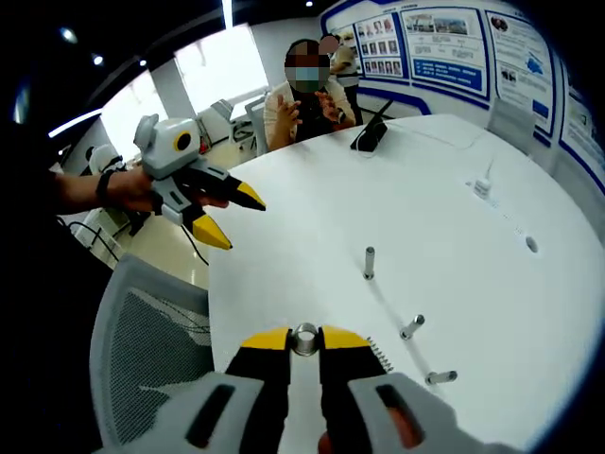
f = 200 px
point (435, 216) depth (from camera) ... 0.308 m
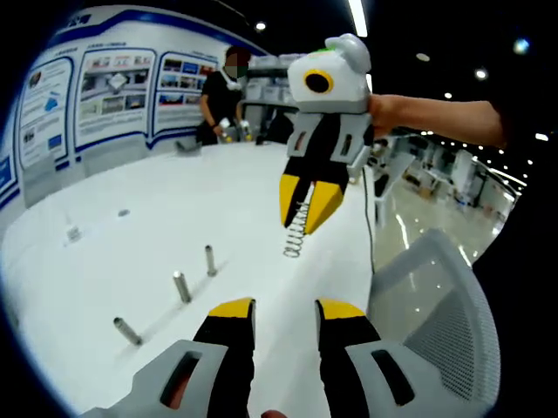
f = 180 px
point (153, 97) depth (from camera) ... 1.431 m
